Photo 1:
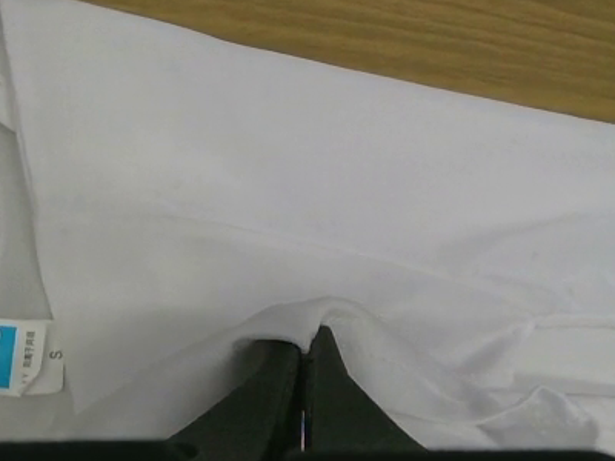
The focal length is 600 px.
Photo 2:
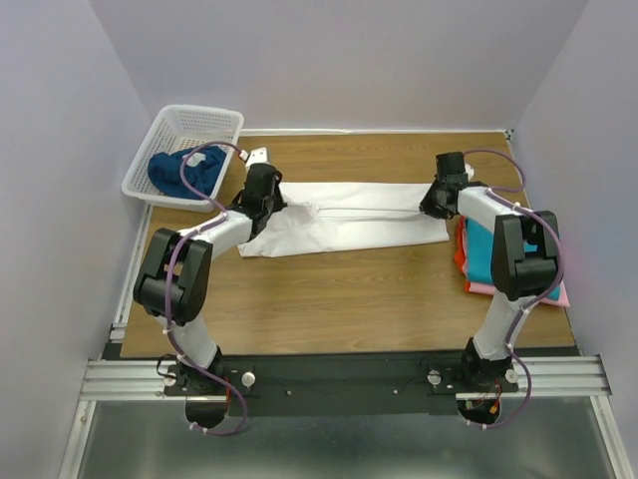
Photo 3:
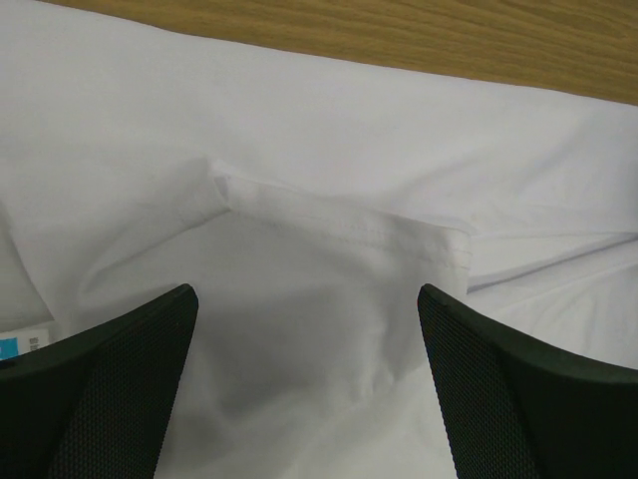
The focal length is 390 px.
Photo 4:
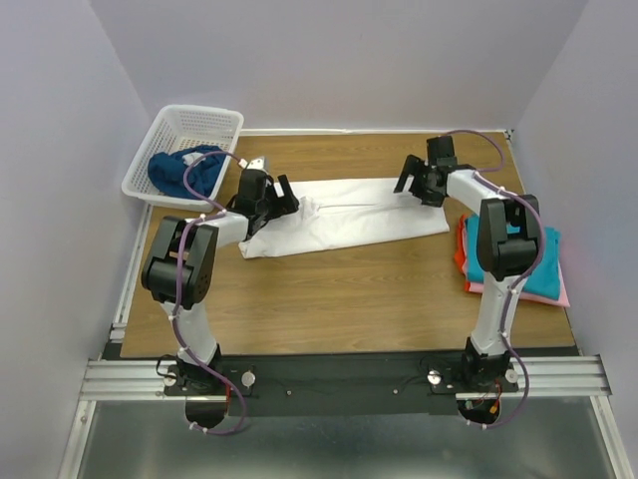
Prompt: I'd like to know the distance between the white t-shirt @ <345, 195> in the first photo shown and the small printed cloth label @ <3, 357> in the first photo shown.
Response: 135 mm

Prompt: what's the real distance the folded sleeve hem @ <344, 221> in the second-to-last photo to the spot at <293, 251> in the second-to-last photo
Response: 28 mm

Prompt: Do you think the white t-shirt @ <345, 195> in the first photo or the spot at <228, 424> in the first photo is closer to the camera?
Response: The spot at <228, 424> in the first photo

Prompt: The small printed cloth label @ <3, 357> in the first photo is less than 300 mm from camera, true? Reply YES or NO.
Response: YES

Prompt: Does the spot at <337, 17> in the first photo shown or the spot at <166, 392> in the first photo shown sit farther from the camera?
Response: The spot at <337, 17> in the first photo shown

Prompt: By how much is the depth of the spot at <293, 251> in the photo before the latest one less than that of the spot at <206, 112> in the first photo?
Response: 54 mm

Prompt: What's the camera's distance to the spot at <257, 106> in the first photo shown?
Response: 238 mm

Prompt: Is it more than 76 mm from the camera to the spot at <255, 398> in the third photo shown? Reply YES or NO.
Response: YES

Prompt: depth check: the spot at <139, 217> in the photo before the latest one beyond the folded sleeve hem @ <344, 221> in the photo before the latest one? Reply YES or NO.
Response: NO

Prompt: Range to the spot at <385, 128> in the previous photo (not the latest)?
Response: 203 mm

